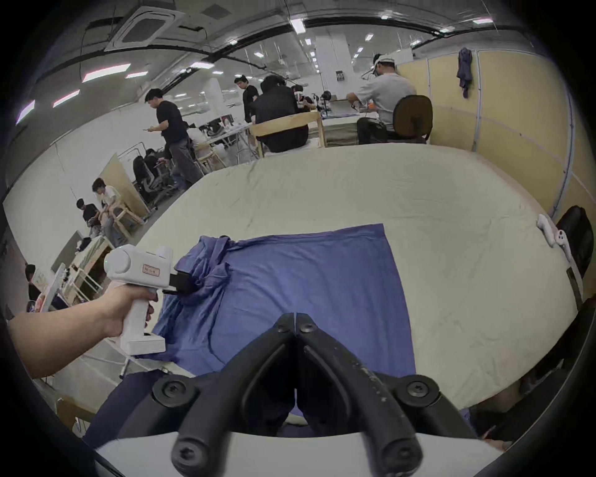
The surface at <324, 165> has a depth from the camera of 74.7 cm.
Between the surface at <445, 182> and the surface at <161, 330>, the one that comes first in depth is the surface at <161, 330>.
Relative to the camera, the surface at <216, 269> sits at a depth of 38.9 cm.
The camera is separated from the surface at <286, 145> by 121.9 cm.
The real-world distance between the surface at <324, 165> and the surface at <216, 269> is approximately 62.6 cm.
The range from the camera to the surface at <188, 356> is 24.9 cm.
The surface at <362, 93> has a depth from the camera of 111.2 cm.
